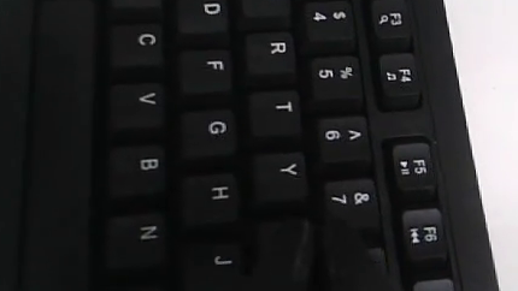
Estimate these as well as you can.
The straight-line distance between the keyboard at column 211, row 60 and the key at column 136, row 239 is five centimetres.
Measured from the camera, the keyboard at column 211, row 60 is seventeen centimetres away.
The key at column 136, row 239 is at a depth of fifteen centimetres.
